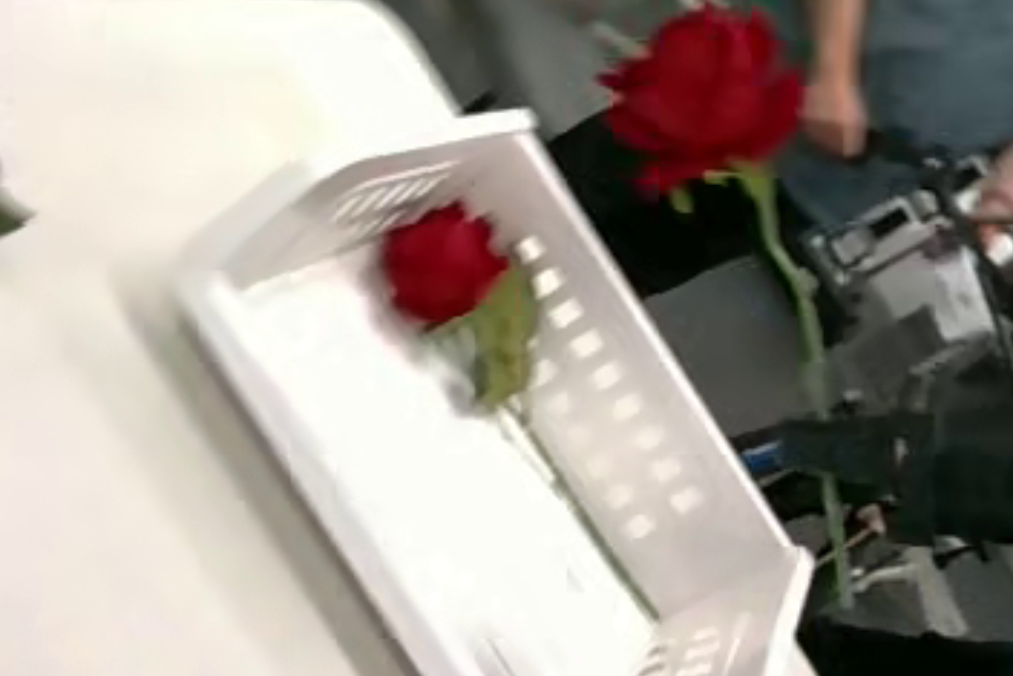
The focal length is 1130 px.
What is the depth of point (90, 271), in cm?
53.2
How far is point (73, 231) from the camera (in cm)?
53.6
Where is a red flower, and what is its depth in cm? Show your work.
Position in the image: (438, 266)
Edge pixels: (391, 289), (493, 243)
Size in pixels = √((493 - 391)² + (289 - 243)²) = 112 px
Real size ≈ 6.9 cm
Depth = focal length × real size / size in pixels = 1130 × 6.9 / 112 = 69.6 cm
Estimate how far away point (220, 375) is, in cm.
56.6
